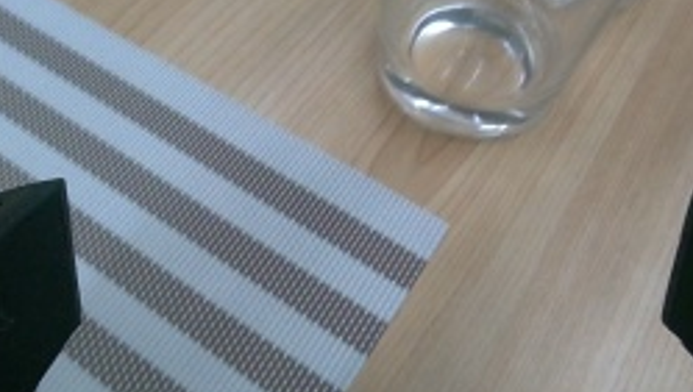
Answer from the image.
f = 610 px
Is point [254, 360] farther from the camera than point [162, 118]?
no
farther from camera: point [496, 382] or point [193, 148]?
point [193, 148]
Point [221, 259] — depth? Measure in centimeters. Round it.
18cm
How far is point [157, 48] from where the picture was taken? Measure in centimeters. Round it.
22cm
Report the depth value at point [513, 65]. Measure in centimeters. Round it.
17cm
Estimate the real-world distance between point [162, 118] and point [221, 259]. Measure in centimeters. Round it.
6cm
